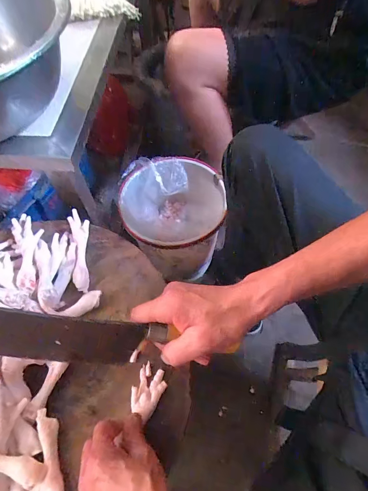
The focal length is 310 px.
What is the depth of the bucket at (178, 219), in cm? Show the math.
Edge pixels: (171, 157), (171, 281)
Real size ≈ 29.3 cm
Apparent size = 281 - 157 = 124 px
Distance = focal length × real size / apparent size = 310 × 29.3 / 124 = 73.2 cm
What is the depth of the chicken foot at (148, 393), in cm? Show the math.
Edge pixels: (159, 369), (135, 414)
Real size ≈ 6.5 cm
Apparent size = √((159 - 135)² + (414 - 369)²) = 51 px
Distance = focal length × real size / apparent size = 310 × 6.5 / 51 = 39.5 cm
